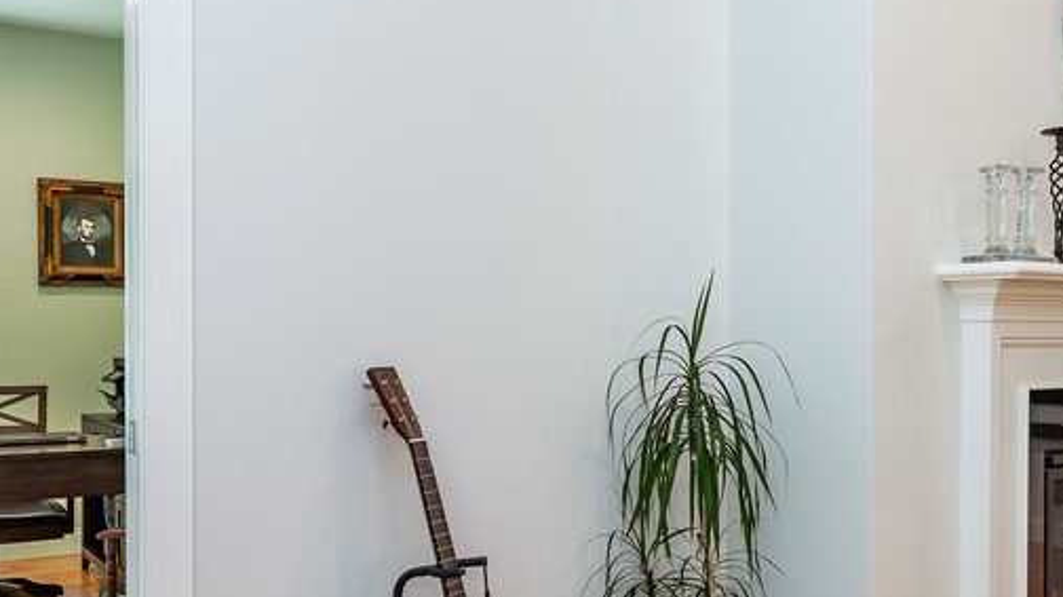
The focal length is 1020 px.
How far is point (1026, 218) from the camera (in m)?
2.297
